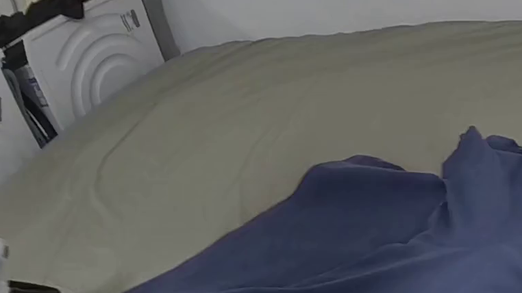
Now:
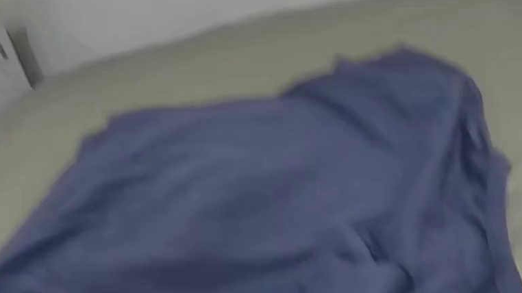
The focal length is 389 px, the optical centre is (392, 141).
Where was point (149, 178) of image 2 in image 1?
[383, 249]
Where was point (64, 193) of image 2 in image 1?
[250, 236]
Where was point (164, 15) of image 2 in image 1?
[324, 5]
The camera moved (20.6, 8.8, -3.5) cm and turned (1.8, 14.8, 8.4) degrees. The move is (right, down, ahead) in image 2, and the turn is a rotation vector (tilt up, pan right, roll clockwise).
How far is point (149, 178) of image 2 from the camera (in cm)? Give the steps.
In image 1: (383, 249)
Lens distortion: too large to triangulate
Estimated depth ≈ 41.8 cm
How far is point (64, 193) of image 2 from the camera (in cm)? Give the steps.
In image 1: (250, 236)
Lens distortion: too large to triangulate
Estimated depth ≈ 42.2 cm
